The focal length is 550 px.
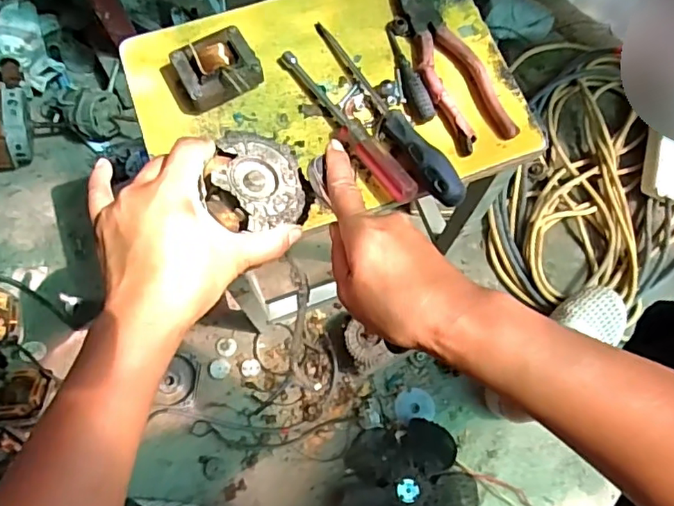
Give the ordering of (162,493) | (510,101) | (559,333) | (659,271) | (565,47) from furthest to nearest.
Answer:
(565,47) → (659,271) → (162,493) → (510,101) → (559,333)

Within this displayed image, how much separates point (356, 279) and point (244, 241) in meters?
0.083

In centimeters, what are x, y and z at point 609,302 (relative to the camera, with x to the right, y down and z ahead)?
(40.4, 7.3, 82.1)

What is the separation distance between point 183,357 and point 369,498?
33.8 cm

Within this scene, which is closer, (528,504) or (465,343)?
(465,343)

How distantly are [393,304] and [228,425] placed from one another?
1.905 feet

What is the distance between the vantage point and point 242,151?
0.403m

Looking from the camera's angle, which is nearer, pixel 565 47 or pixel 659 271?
pixel 659 271

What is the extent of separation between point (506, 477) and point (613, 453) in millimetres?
587

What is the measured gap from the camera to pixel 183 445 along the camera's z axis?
0.816m

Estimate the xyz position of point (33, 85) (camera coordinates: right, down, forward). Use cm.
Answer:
(-52.2, -28.8, 95.3)

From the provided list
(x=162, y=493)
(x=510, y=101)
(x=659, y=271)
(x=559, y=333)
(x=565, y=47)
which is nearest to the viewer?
(x=559, y=333)

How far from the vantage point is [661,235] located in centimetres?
90.0

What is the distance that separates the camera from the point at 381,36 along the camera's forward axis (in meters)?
0.520

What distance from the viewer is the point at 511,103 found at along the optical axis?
49.0cm

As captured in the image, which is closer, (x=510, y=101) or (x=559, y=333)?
(x=559, y=333)

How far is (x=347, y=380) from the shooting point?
0.843 metres

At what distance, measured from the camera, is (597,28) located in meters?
1.058

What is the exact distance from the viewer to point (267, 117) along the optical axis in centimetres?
49.4

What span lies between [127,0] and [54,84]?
0.198 m

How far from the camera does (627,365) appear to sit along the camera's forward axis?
29.9 cm

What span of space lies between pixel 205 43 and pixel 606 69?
31.00 inches

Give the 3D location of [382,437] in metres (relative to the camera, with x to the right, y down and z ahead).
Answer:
(0.066, 0.269, 0.807)
